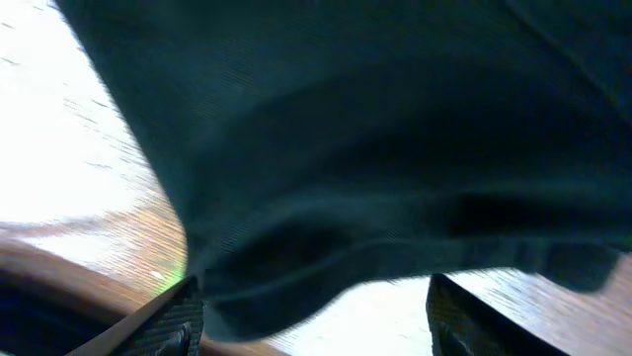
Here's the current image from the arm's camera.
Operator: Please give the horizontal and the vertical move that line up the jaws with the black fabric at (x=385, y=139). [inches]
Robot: 0.8 in to the right / 1.6 in up
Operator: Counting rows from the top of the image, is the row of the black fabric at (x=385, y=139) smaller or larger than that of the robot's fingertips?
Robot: smaller
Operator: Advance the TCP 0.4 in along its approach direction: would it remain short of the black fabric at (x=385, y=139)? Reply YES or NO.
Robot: YES
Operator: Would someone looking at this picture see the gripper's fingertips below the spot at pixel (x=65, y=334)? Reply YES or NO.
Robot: NO
